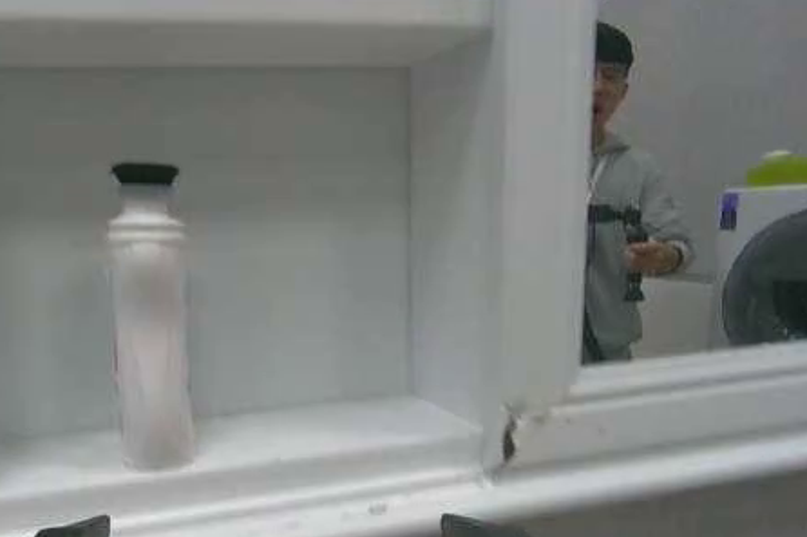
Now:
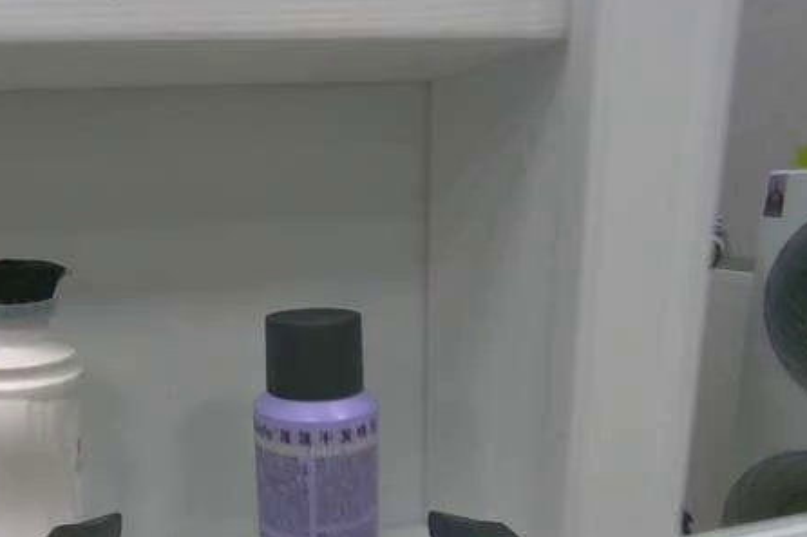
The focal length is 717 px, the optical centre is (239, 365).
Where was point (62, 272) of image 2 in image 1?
[177, 172]
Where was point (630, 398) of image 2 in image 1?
[539, 254]
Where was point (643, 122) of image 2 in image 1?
[537, 76]
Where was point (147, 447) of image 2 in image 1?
[211, 325]
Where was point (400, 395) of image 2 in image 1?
[393, 294]
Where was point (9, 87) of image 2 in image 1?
[130, 64]
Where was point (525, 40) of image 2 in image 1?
[466, 30]
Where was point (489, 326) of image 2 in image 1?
[452, 228]
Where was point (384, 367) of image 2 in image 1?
[381, 274]
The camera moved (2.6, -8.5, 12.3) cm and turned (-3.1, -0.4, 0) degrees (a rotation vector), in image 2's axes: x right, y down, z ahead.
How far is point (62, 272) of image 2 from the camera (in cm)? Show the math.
In image 1: (177, 172)
Lens distortion: small
With the camera's turn undone = (177, 172) rotated by (3.1, 0.4, 0) degrees = (181, 130)
Shift in y = 130 − 272 = -142 px
Pixels from centre = 130 − 365 = -235 px
Depth = (focal length × move down − pixels from centre × move ahead) / shift = (717 × (-8.5) − (-235) × 12.3) / (-142) = (-6094.5 − (-2890.5)) / (-142) = -3204 / (-142) = 22.6 cm
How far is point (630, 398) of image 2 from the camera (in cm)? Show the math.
In image 1: (539, 254)
Lens distortion: small
With the camera's turn undone = (539, 254) rotated by (3.1, 0.4, 0) degrees = (548, 214)
Shift in y = 214 − 398 = -184 px
Pixels from centre = 214 − 365 = -151 px
Depth = (focal length × move down − pixels from centre × move ahead) / shift = (717 × (-8.5) − (-151) × 12.3) / (-184) = (-6094.5 − (-1857.3)) / (-184) = -4237.2 / (-184) = 23.0 cm
